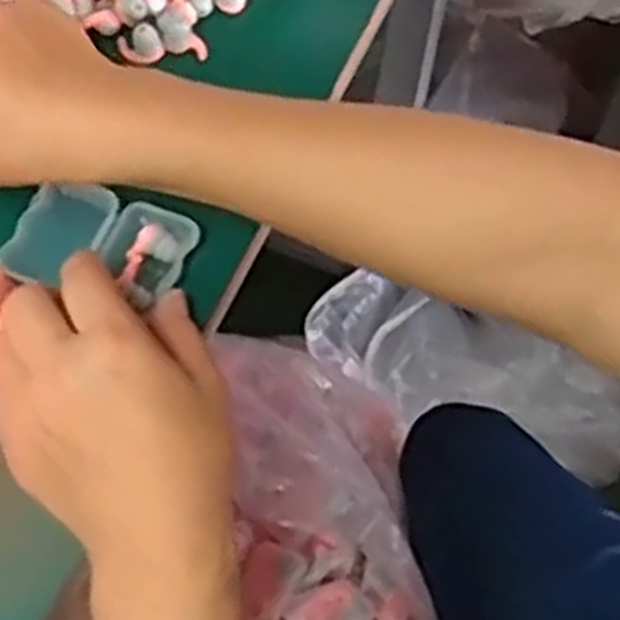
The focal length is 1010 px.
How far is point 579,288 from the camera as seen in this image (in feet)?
1.167

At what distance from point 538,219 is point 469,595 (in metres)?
0.338

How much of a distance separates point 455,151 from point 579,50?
3.412ft

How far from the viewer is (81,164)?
1.296ft

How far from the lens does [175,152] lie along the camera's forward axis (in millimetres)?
386

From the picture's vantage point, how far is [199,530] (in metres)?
0.349

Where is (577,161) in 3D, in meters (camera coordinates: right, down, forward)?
(0.096, -0.054, 0.369)

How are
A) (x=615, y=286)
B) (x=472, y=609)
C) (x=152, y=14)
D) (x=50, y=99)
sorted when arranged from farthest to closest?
1. (x=472, y=609)
2. (x=152, y=14)
3. (x=50, y=99)
4. (x=615, y=286)

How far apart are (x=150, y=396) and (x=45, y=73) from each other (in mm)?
136

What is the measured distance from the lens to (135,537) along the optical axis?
0.350m

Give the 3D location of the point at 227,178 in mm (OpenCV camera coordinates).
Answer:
(-32, -51, 388)

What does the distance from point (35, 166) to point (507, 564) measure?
1.294 ft

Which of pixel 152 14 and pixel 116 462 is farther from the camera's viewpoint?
pixel 152 14

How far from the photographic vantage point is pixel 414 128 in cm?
37.6

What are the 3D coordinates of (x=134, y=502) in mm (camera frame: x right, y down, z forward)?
(-61, 66, 352)

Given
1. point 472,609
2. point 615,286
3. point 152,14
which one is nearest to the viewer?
point 615,286

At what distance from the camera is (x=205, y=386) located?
388 mm

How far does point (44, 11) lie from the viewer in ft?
1.351

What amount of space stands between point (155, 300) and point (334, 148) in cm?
10.4

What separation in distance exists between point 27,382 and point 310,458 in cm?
26.2

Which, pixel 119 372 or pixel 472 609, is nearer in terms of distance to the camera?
pixel 119 372

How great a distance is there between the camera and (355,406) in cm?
74.8
